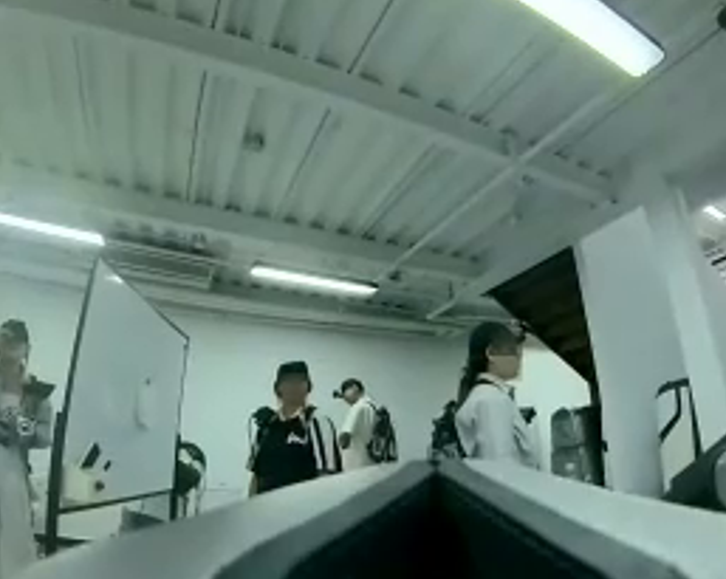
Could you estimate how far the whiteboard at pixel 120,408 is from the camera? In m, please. 1.58
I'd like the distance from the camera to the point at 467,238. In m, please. 3.70
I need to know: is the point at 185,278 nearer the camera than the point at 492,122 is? no
